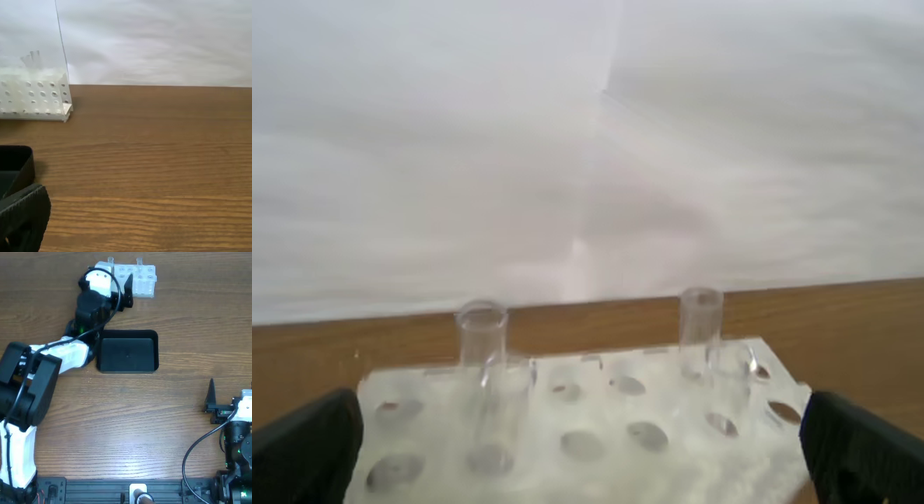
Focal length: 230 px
Am I to the right of the rack seen at (19, 91), meaning I should slide left?
[A] No [B] Yes
Answer: B
The rack seen at (19, 91): how far in front of the fingers, along the direction the hand points?
[A] 33.4 centimetres [B] 19.4 centimetres
Answer: A
